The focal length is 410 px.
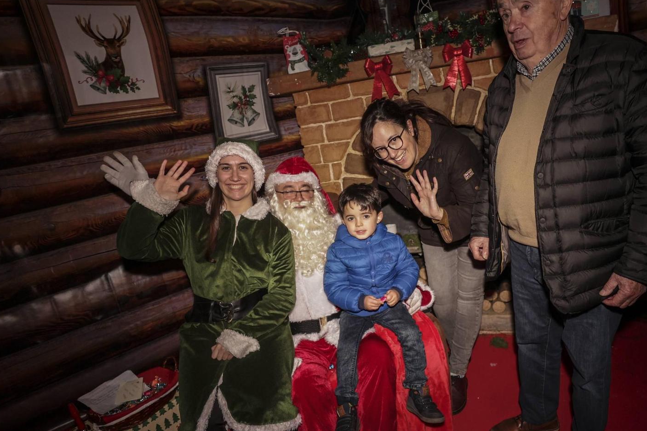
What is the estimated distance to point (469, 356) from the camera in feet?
9.69

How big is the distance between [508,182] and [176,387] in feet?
8.33

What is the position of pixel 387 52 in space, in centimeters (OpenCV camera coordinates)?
(58, -146, 362)

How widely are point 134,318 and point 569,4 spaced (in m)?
3.76

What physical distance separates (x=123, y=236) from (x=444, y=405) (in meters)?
2.21

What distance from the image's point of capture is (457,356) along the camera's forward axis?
2.99m

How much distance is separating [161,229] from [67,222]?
1.06 metres

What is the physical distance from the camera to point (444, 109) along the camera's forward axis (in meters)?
3.57

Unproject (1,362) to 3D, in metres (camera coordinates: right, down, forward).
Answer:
(-2.31, 1.06, 3.17)

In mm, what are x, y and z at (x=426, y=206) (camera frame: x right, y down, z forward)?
(656, -59, 2523)

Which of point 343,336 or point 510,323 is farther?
point 510,323

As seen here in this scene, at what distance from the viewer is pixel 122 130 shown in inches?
132

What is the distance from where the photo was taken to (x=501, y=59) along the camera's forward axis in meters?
3.30

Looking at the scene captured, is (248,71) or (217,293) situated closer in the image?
(217,293)

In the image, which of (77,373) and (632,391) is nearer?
(632,391)

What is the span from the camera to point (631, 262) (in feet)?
5.49

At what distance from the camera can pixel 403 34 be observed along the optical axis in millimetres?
3564

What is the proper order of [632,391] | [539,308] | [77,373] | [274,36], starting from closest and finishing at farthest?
[539,308]
[632,391]
[77,373]
[274,36]

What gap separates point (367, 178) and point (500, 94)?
203 cm

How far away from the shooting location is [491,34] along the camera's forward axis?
3.19 metres

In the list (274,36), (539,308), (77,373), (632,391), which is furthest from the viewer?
(274,36)

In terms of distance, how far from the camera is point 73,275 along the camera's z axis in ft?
10.9

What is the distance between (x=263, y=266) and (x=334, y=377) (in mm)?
807
